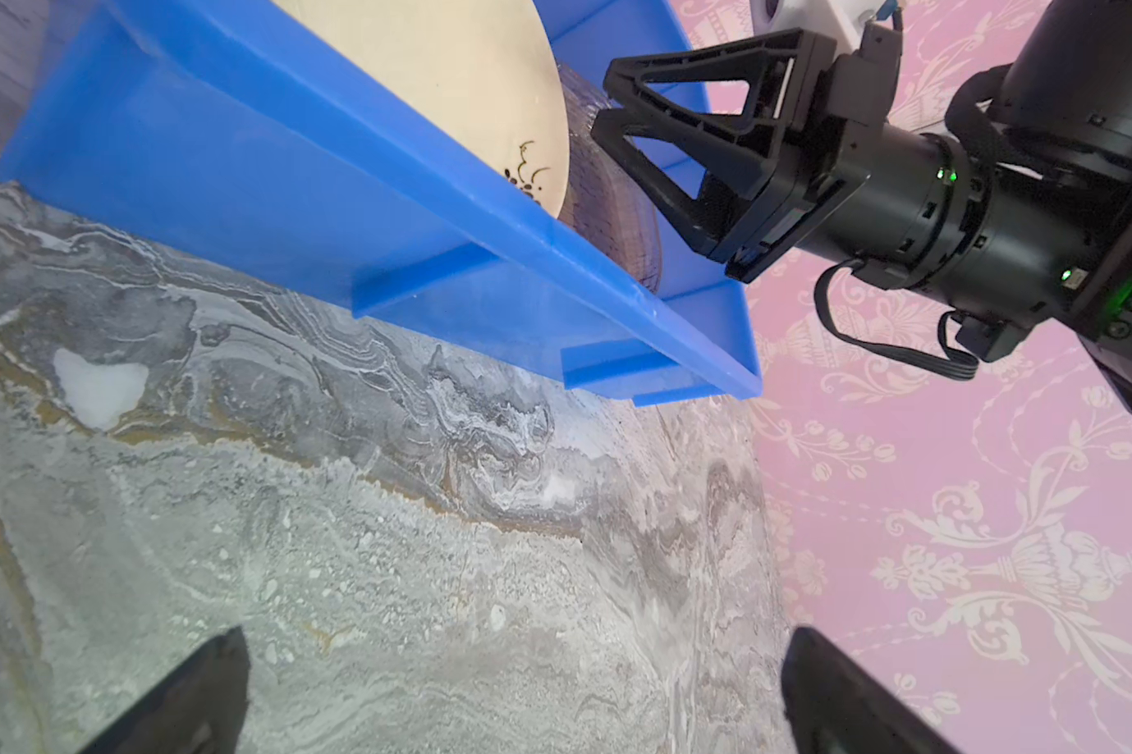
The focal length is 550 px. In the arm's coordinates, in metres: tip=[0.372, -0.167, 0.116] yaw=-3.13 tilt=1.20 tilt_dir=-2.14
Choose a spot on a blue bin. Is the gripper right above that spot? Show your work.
Blue bin: pixel (206, 129)
Where the gripper would land: (204, 641)
Gap right in the picture ≈ -0.056 m
Gap up in the picture ≈ 0.089 m
Picture right, in the arm's axes = (cos(yaw), sin(yaw)) = (cos(-3.13), sin(-3.13)) = (-1.000, -0.012)
Picture up, in the arm's axes = (-sin(yaw), cos(yaw)) = (0.012, -1.000)
Move = gap right × picture right + gap up × picture up = -0.056 × (-1.000, -0.012) + 0.089 × (0.012, -1.000) = (0.057, -0.088) m
New position = tip + move = (0.372, -0.167) + (0.057, -0.088) = (0.429, -0.255) m
Length of the move = √(0.057² + (-0.088)²) = 0.105 m
Lined up (within 0.02 m)? 0.105 ≥ 0.02, so no
